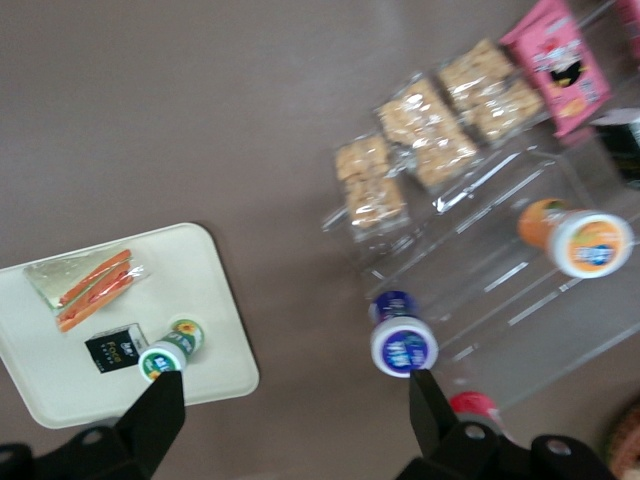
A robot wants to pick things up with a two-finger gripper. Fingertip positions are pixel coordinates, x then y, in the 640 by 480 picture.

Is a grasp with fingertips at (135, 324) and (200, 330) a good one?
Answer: No

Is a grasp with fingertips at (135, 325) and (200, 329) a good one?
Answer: No

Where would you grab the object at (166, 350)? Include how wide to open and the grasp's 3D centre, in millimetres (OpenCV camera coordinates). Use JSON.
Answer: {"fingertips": [[167, 328], [168, 370]], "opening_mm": 62, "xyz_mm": [-204, 142, 500]}

